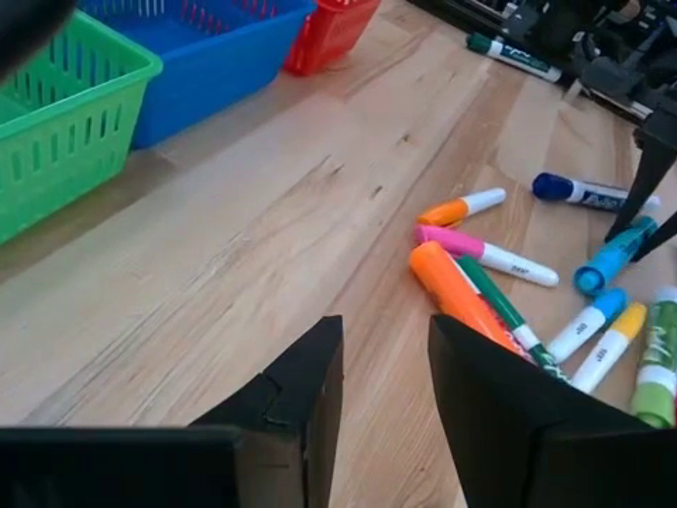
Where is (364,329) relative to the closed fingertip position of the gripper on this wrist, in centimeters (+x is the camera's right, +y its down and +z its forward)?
(-0.1, 1.2, 8.7)

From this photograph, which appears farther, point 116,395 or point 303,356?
point 116,395

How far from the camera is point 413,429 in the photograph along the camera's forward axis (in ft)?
0.56

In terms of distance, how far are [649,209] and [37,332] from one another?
421 millimetres

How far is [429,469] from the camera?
0.16 metres

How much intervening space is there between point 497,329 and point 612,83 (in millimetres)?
206

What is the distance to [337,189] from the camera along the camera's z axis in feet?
0.85

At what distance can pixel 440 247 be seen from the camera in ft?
0.74

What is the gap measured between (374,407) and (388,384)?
0.041ft

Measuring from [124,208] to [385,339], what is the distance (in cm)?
12.6

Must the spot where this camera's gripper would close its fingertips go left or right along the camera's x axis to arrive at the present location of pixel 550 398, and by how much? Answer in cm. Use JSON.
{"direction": "right", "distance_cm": 1.8}

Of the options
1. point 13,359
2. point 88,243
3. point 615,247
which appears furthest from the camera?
point 615,247

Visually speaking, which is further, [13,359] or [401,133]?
[401,133]

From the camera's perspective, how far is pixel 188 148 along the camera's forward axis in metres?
0.24

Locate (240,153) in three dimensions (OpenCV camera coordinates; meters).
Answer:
(-0.054, -0.055, 0.253)

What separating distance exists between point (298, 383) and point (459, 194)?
25.1 centimetres

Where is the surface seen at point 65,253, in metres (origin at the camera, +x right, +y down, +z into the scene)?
(-0.104, 0.000, 0.175)

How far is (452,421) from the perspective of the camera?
9.0 cm

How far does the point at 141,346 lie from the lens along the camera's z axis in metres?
0.16

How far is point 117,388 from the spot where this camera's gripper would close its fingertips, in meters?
0.10

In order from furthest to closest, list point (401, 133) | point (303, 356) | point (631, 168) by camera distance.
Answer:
1. point (631, 168)
2. point (401, 133)
3. point (303, 356)

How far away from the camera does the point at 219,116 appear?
0.884ft

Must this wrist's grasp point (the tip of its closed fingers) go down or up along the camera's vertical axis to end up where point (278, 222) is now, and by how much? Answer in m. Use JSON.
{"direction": "up", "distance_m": 0.036}

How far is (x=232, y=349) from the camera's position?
170 mm

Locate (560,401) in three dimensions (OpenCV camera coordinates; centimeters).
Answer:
(3.2, 2.1, 6.4)

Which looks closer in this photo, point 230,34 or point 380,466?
point 380,466

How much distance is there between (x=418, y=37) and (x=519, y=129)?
16.4cm
